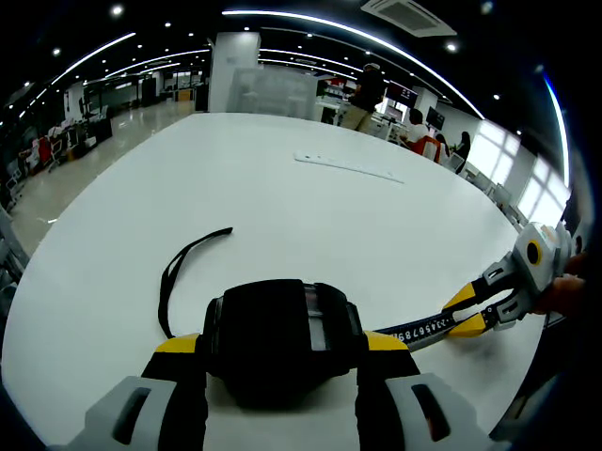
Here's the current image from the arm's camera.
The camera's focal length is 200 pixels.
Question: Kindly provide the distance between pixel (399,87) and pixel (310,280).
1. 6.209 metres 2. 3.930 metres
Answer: 1. 6.209 metres

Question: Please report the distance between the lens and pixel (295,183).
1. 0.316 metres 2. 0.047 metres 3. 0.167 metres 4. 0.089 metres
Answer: 1. 0.316 metres

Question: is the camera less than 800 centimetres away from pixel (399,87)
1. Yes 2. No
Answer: 1. Yes

